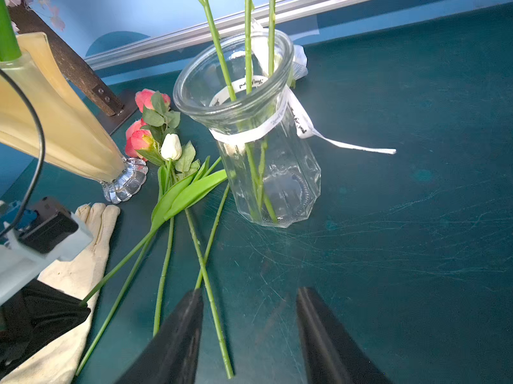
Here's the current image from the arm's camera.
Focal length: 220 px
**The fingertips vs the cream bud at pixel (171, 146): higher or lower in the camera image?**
lower

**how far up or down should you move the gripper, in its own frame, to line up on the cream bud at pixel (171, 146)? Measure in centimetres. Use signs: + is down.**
+2.7

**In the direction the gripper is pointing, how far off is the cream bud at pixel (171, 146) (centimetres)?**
30.1

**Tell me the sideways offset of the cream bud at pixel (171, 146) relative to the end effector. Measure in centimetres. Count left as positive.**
+13.1

